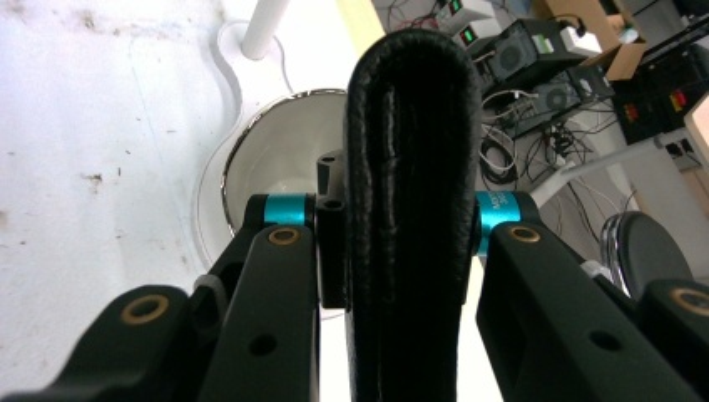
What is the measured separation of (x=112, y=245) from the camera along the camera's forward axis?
225 millimetres

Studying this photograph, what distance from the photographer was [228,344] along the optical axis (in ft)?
0.167

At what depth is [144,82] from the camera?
26.4cm

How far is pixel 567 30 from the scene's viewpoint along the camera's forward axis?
133.7 centimetres

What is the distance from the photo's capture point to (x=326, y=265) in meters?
0.094

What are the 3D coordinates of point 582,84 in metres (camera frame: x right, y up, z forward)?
(0.873, 0.442, 1.377)

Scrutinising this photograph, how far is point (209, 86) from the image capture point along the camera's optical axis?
0.288 meters

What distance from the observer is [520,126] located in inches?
60.52

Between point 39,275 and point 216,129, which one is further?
point 216,129

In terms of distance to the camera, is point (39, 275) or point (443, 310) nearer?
point (443, 310)

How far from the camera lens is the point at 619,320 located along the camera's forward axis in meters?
0.054

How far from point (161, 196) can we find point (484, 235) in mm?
228

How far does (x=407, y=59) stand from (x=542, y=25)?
1.540 metres

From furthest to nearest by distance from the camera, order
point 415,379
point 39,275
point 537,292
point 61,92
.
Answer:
point 61,92 > point 39,275 > point 415,379 > point 537,292

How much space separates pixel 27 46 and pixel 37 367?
0.198 m

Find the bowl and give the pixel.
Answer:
(276,158)

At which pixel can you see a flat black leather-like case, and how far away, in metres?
[410, 158], 0.073 metres

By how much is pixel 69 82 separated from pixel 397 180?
26.9 centimetres

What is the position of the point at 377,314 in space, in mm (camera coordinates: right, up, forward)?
(5, -25, 80)
